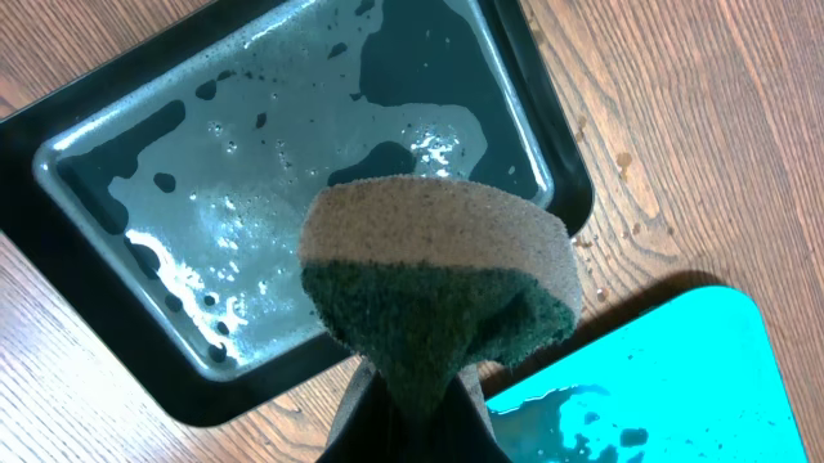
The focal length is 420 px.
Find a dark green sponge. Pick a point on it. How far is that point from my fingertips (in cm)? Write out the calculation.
Where the fingertips would meet: at (409, 380), depth ≈ 9.5 cm
Dark green sponge: at (442, 284), depth ≈ 6.7 cm
Forward = object depth − fingertip depth = 6.7 − 9.5 = -2.8 cm
Right of the fingertips ≈ 0.6 cm
Down from the fingertips ≈ -2.5 cm
Distance = √(forward² + right² + down²) = √((-2.8)² + 0.6² + (-2.5)²) = 3.8 cm
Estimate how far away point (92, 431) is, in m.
0.278
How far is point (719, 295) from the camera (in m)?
0.288
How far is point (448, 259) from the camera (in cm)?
6.7
